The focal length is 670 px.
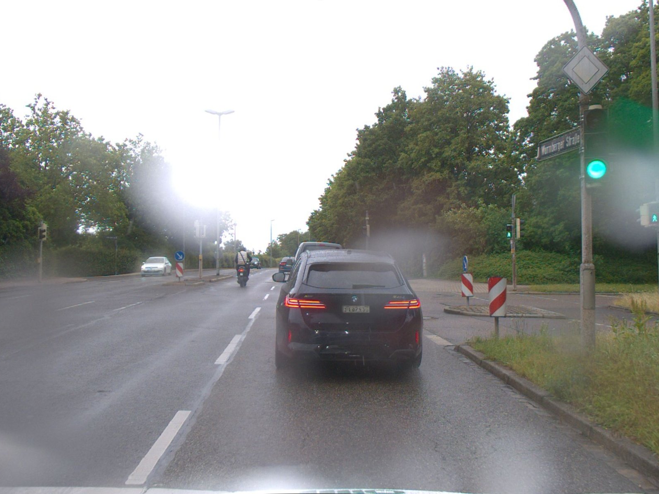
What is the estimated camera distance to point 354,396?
7.40 meters

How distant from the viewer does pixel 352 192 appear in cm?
6574

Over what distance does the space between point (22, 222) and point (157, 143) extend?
38.4 meters

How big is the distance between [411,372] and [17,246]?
31.1 meters

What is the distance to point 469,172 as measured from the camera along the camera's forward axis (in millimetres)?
49047

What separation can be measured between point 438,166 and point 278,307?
40.7 m

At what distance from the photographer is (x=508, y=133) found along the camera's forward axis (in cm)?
4846

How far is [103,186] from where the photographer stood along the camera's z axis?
208ft

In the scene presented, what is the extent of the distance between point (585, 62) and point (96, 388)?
6668 mm

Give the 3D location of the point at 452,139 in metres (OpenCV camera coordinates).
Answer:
(8.69, -7.26, 47.33)

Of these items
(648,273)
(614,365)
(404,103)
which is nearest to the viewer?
(614,365)

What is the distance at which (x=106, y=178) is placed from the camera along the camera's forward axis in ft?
203

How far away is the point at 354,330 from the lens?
7.50m

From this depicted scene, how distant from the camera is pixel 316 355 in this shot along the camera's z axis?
748 centimetres

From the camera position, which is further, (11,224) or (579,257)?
(579,257)

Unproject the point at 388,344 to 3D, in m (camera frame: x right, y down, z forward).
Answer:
(0.66, 1.04, 7.49)

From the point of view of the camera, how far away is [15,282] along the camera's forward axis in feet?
108

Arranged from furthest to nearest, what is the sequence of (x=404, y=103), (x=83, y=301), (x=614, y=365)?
1. (x=404, y=103)
2. (x=83, y=301)
3. (x=614, y=365)

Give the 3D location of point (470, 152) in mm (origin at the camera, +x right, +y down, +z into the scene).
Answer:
(10407, -6645, 49309)

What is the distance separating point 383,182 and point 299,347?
156 feet

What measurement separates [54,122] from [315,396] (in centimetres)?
5746

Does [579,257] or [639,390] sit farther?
[579,257]
